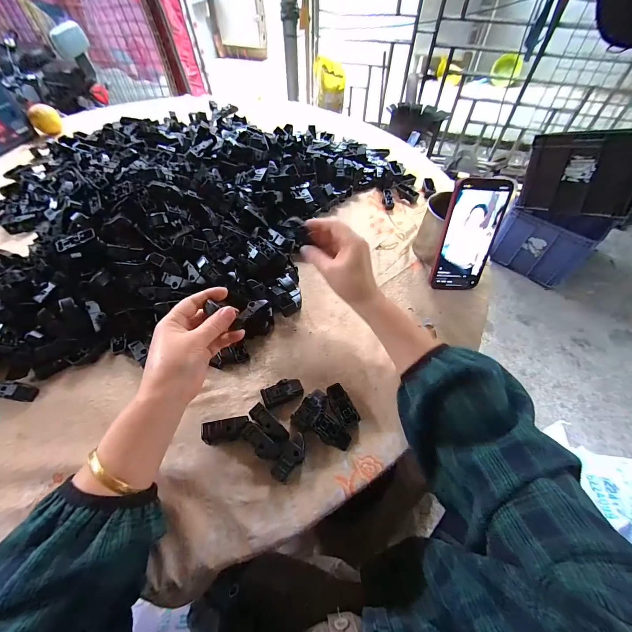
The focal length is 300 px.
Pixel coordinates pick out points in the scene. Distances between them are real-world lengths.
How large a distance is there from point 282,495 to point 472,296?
396 millimetres

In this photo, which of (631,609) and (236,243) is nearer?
(631,609)

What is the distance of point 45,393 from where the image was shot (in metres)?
0.36

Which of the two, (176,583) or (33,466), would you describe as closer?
(176,583)

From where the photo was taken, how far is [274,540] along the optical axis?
0.917 feet

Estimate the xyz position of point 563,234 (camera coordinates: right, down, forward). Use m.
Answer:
(1.225, -0.405, 1.471)

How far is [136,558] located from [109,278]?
12.38 inches

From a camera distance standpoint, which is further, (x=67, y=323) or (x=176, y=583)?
(x=67, y=323)

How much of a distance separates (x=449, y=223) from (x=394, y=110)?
221.1 cm

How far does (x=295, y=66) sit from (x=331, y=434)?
2.71m

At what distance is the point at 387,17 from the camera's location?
2.06m

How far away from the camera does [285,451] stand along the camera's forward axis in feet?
1.00

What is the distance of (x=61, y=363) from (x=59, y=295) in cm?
8.8

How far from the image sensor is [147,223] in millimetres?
415

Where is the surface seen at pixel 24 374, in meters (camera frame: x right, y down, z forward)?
(-0.353, 0.070, 0.361)

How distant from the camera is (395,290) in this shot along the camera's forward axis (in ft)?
1.56

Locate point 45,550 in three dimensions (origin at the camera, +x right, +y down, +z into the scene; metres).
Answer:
(-0.186, 0.161, 0.205)

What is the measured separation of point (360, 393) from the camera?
0.37 m

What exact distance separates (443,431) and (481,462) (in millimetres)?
47

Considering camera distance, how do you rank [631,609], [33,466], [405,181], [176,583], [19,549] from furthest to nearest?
[405,181], [33,466], [176,583], [19,549], [631,609]

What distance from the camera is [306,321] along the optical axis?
0.43 m

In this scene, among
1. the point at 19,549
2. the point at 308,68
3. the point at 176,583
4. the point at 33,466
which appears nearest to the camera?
the point at 19,549

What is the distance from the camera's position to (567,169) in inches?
53.92
